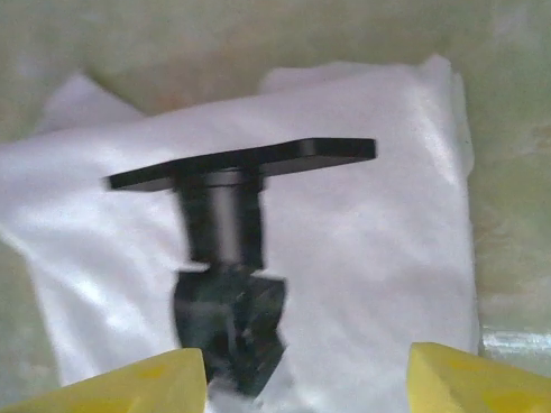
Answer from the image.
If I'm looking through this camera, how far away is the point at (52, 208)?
8.6 inches
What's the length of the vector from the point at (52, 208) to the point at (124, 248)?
1.7 inches
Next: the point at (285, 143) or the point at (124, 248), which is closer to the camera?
the point at (285, 143)
